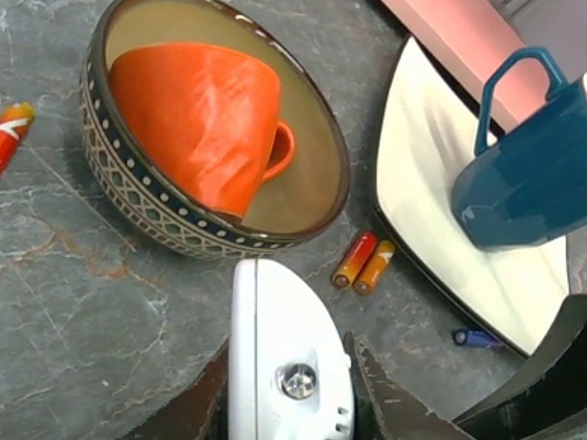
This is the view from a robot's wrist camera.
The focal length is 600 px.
(1) How much is the distance from the remote control at pixel (x=288, y=412) to the bowl at pixel (x=136, y=179), in centimetres?
Solution: 12.7 cm
(2) How much is the distance from pixel (x=220, y=115) to pixel (x=141, y=395), in centimetres?
Solution: 10.3 cm
(3) How much is the distance from pixel (x=139, y=292) to pixel (x=309, y=295), in centimetres?
Solution: 15.1 cm
(4) How much is the distance from pixel (x=276, y=245) to pixel (x=208, y=204), in centimetres?
Solution: 2.8 cm
(5) What's the depth to pixel (x=276, y=245), in centimetres?
Solution: 21.1 cm
(6) i need the depth for the bowl at pixel (x=136, y=179)
(Unit: centimetres)
Solution: 19.2 cm
(7) What's the camera's distance to pixel (x=141, y=395), in centimetres?
Solution: 21.0 cm
